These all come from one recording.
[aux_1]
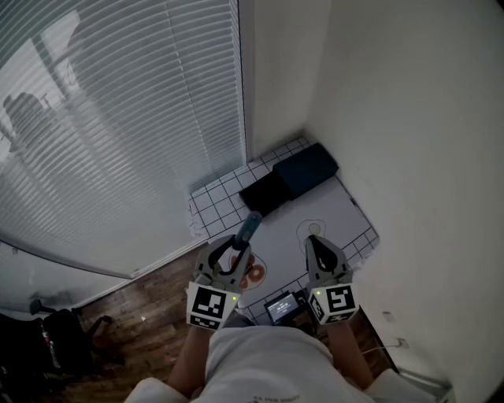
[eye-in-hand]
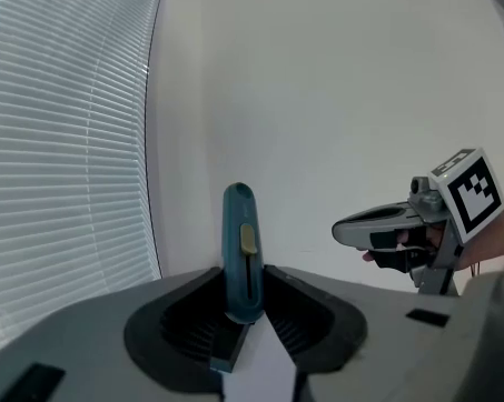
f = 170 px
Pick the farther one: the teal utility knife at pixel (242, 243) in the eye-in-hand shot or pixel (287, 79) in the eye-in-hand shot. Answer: Pixel (287, 79) in the eye-in-hand shot
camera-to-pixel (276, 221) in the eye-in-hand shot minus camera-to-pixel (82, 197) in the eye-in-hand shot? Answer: 0.360 m
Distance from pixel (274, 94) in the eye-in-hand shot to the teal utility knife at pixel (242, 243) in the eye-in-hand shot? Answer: 0.629 m
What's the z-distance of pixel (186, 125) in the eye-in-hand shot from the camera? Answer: 0.565 m
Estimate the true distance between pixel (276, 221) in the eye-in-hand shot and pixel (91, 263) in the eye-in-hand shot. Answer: 0.568 m
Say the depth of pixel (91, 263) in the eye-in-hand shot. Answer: 0.271 m
